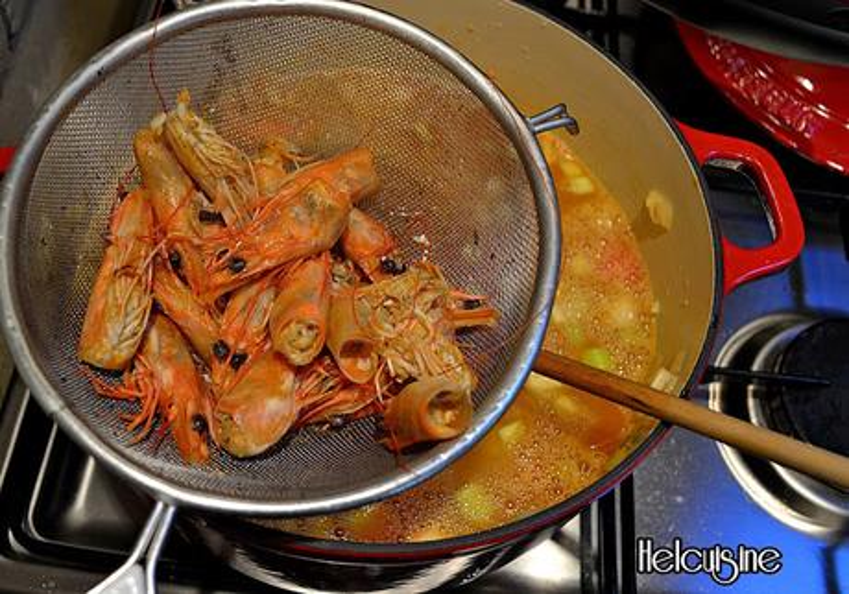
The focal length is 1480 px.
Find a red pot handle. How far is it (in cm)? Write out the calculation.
Position in the image: (774, 200)
Edge pixels: (729, 137), (776, 270)
Apparent span = sqrt((776 - 729)^2 + (270 - 137)^2) = 141 px
Actual span ≈ 6.1 cm
Distance from the camera = focal length * actual span / apparent span = 1480 * 6.1 / 141 = 64.0 cm
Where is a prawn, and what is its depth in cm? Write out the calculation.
Position in the image: (120, 288)
Edge pixels: (104, 368), (141, 190)
Apparent span = sqrt((141 - 104)^2 + (368 - 190)^2) = 182 px
Actual span ≈ 7.4 cm
Distance from the camera = focal length * actual span / apparent span = 1480 * 7.4 / 182 = 60.2 cm
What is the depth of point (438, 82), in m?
0.659
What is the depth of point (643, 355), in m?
0.709
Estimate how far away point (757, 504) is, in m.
0.681
